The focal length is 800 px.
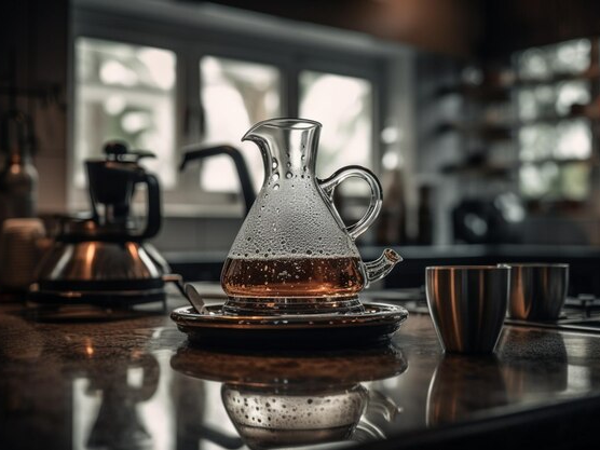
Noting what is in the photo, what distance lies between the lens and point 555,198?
4.37 meters

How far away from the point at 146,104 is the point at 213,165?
0.43 metres

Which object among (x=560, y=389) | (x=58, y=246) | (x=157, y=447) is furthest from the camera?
(x=58, y=246)

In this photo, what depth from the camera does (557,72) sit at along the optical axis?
4.26 metres

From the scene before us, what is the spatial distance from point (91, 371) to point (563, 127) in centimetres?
406

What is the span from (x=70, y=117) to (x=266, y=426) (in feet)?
9.26

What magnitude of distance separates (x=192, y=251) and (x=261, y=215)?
273 cm

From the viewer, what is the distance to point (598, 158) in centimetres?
405

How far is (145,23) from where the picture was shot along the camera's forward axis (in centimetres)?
350

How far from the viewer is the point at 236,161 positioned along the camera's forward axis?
131cm

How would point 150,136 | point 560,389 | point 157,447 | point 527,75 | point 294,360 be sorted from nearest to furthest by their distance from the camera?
1. point 157,447
2. point 560,389
3. point 294,360
4. point 150,136
5. point 527,75

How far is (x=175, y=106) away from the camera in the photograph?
3.57 meters

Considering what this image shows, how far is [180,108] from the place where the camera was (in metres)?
3.57

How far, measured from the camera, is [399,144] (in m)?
4.38

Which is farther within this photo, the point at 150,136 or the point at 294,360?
the point at 150,136

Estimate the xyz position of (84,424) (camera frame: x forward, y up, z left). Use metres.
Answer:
(0.46, -0.12, 0.13)

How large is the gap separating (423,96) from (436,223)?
720 mm

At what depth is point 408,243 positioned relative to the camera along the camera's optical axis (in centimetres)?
404

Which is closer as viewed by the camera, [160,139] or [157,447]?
[157,447]

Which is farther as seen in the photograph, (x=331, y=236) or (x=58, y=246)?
(x=58, y=246)

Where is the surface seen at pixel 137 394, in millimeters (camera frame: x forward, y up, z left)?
(561, -119, 114)

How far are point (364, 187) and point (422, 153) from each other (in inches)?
14.9

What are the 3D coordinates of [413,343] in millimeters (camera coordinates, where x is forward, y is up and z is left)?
(829, -124, -119)
